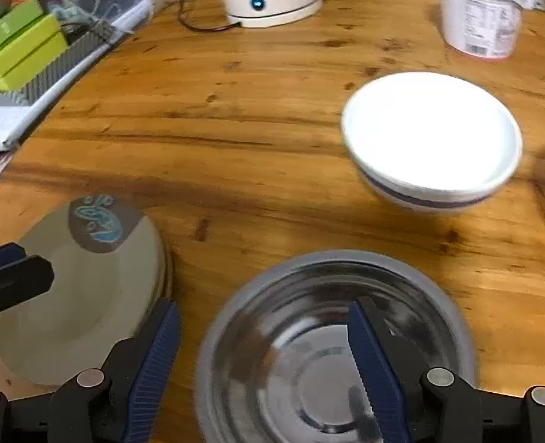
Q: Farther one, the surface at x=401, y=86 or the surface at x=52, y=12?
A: surface at x=52, y=12
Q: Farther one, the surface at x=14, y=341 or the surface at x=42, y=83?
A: surface at x=42, y=83
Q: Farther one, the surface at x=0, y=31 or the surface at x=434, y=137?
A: surface at x=0, y=31
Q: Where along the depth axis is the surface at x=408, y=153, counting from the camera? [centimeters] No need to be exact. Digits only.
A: 23
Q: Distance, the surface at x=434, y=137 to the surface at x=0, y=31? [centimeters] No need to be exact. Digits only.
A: 66
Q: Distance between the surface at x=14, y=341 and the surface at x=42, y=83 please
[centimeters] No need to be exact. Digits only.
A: 47
